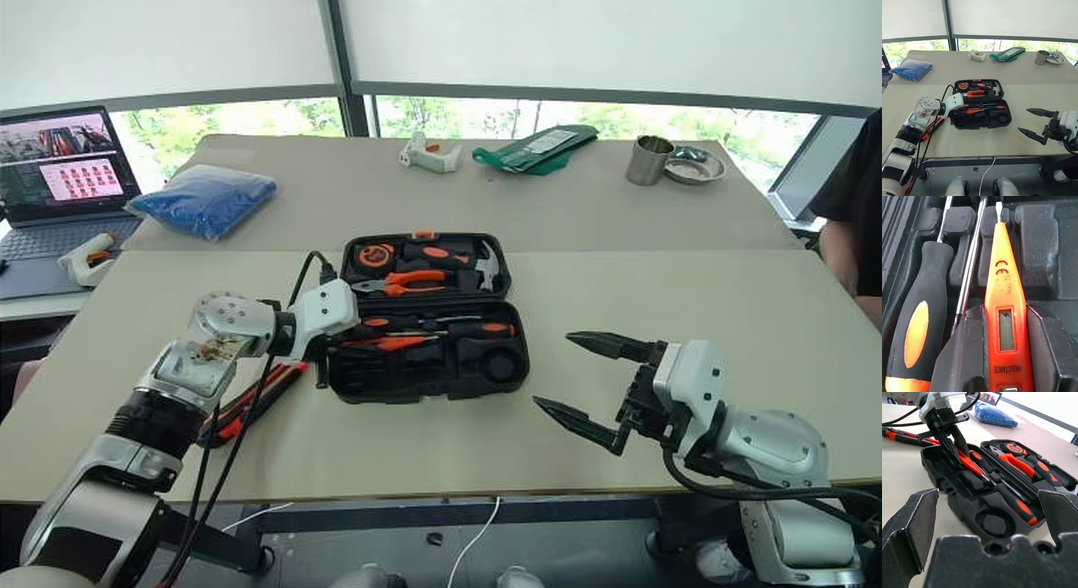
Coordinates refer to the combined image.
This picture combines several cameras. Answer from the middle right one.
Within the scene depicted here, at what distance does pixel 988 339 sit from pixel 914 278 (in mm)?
61

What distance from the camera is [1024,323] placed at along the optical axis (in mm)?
86

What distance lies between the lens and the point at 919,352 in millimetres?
101

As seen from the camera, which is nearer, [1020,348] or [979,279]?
[1020,348]

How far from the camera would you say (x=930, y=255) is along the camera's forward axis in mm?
124

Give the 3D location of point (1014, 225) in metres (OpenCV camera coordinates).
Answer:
(0.019, -0.038, 0.128)

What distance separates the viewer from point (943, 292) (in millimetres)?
115

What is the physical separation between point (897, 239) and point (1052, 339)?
99mm

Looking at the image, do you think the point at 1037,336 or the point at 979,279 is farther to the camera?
the point at 979,279

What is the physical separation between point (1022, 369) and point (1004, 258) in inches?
1.86

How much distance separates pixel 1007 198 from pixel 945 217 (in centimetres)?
4.3

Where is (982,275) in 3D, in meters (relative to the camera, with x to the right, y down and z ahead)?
(0.001, -0.010, 0.117)

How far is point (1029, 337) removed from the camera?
0.084 meters

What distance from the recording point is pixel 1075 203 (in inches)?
5.42

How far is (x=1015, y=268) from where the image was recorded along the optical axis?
98mm

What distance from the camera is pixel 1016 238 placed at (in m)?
0.124
